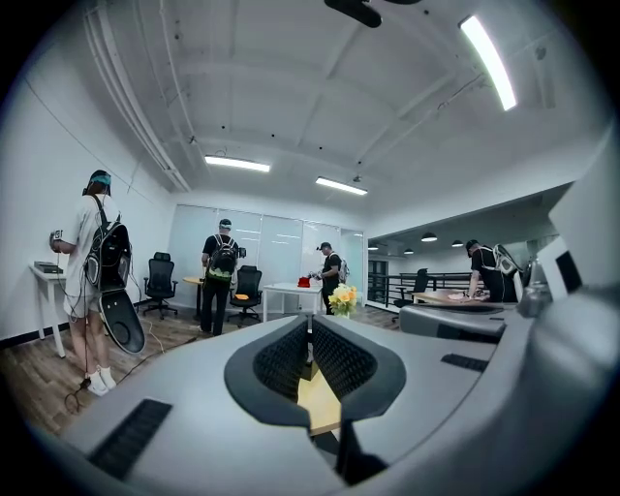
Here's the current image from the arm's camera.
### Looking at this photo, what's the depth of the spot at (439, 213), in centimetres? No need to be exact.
Approximately 235 cm

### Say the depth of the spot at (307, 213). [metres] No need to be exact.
Approximately 3.88 m

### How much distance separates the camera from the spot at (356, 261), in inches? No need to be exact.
Approximately 169 in

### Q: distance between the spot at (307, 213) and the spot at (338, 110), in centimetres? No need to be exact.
Approximately 246 cm

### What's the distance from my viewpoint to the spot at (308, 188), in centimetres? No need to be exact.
Approximately 400 cm

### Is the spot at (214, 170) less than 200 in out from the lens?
Yes

